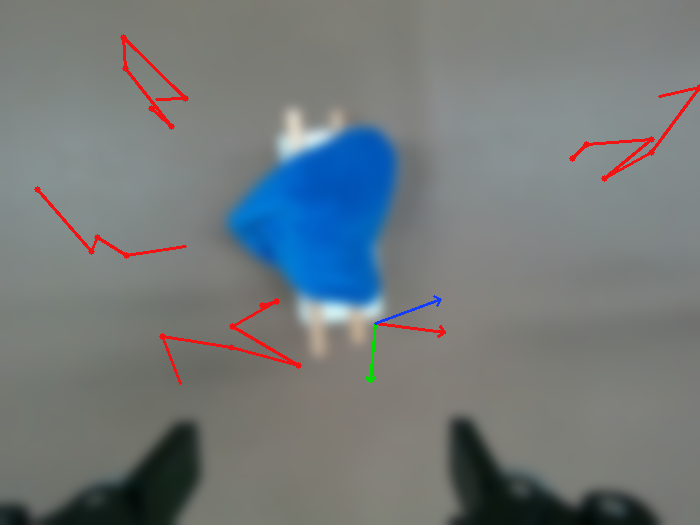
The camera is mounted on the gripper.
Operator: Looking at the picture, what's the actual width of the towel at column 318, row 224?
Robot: 14.9 cm
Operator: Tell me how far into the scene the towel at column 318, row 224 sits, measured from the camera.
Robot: 39.7 cm
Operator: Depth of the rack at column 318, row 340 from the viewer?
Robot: 42.6 cm
